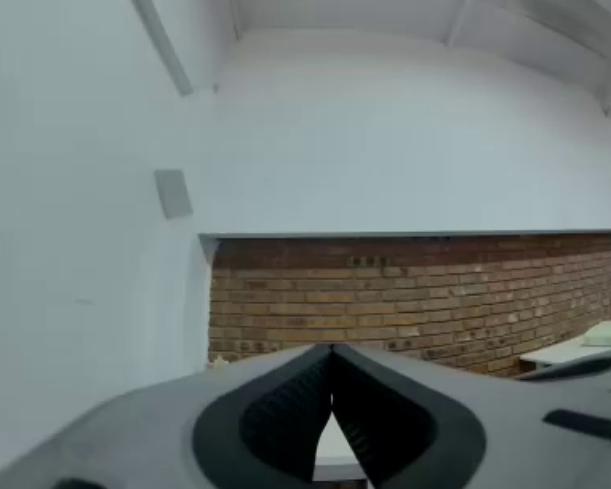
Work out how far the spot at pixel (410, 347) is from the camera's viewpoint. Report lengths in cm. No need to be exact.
Around 105 centimetres.
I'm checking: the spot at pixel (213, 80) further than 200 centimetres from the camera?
No.
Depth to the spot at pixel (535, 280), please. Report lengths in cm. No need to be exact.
Close to 108 centimetres.
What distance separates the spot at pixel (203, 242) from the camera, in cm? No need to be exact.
115 centimetres.
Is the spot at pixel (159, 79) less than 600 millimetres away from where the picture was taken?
No.
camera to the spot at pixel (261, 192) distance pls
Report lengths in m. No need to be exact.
1.12 metres from the camera.
